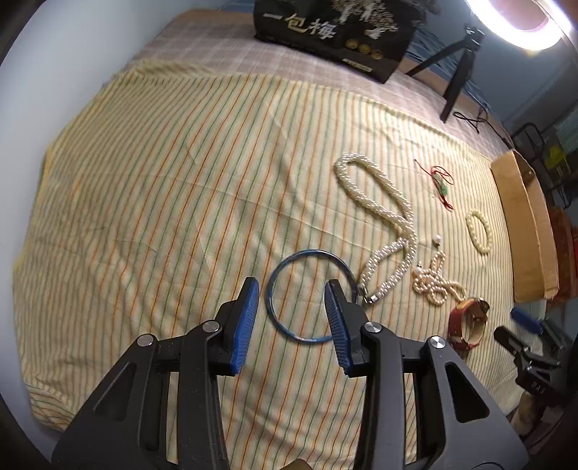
How far into the scene is the spot at pixel (227, 208), counting from the camera? Answer: 17 centimetres
How far is the spot at pixel (315, 311) from where the picture was taken? Answer: 16 centimetres
i need the depth for the spot at pixel (419, 363) Answer: 6 centimetres
What's the distance to the spot at pixel (220, 395) from the camera position? Answer: 12 centimetres
Determine whether the spot at pixel (422, 277) or the spot at pixel (264, 92) is closer to the camera. Answer: the spot at pixel (422, 277)
Is the spot at pixel (440, 161) less than 10 centimetres away from where the picture was taken? Answer: no
